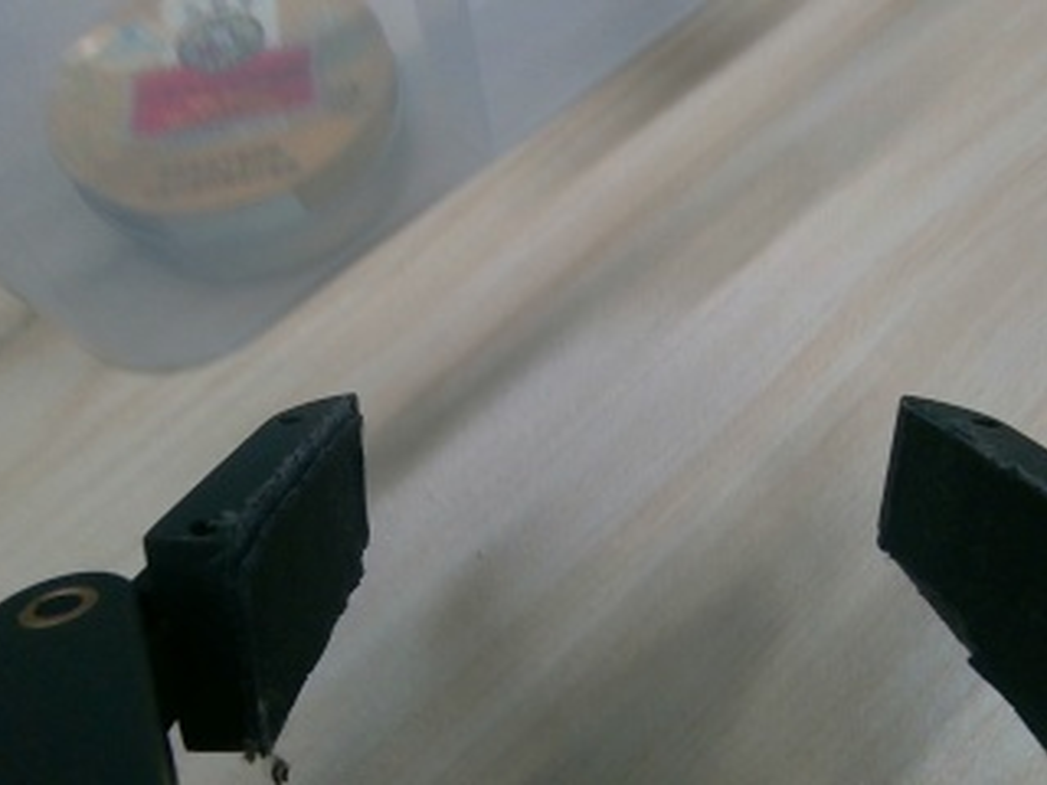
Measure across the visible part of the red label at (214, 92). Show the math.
True span ≈ 3.6 cm
Edges: (132, 108), (312, 75)
Span in the image = √((312 − 132)² + (108 − 75)²) = 183 px
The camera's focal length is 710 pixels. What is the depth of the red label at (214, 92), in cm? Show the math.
Depth = focal length × true span / span in the image = 710 × 3.6 / 183 = 14.0 cm
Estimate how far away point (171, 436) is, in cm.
14.5
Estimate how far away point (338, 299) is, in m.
0.157
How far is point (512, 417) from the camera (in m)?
0.143
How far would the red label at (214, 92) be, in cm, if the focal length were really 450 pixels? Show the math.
Depth = focal length × true span / span in the image = 450 × 3.6 / 183 = 8.9 cm
